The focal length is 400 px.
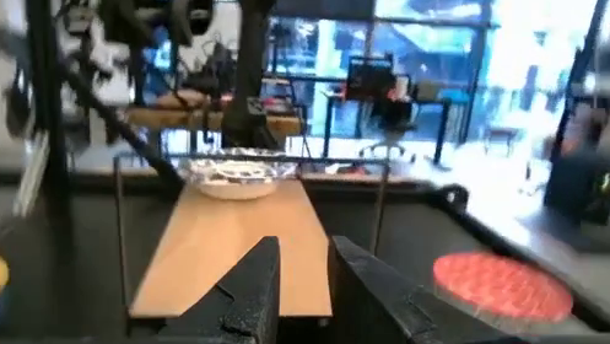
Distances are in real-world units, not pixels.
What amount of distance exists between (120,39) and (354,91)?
3.861 metres

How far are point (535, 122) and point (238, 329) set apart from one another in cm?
484.9

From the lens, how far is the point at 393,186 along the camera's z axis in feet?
2.855

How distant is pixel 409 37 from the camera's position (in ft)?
13.896

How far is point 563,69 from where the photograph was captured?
13.366 ft

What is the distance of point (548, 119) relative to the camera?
419.7 cm

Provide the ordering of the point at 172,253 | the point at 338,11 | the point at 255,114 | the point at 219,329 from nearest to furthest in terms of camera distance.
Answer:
the point at 219,329 → the point at 172,253 → the point at 255,114 → the point at 338,11

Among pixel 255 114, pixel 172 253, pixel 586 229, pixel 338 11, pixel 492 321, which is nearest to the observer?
pixel 492 321

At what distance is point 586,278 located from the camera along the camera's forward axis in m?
2.623

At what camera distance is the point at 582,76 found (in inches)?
157.41

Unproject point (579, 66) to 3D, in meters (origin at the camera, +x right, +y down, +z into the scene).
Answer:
(2.575, -0.982, 3.999)

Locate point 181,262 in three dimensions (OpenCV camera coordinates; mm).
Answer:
(-131, 95, 408)

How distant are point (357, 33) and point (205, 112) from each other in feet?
8.371

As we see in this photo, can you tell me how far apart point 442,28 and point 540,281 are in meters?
4.287

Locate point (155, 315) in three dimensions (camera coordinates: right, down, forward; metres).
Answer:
(-0.126, 0.120, 0.320)

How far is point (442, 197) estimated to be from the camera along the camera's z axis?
824 mm

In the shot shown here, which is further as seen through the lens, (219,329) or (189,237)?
(189,237)

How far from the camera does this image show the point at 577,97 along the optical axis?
401.8cm

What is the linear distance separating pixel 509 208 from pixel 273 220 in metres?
3.855

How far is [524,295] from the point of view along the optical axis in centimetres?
38.6

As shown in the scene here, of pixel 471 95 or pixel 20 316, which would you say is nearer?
pixel 20 316

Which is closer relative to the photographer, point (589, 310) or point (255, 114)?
point (589, 310)

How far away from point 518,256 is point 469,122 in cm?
416.0
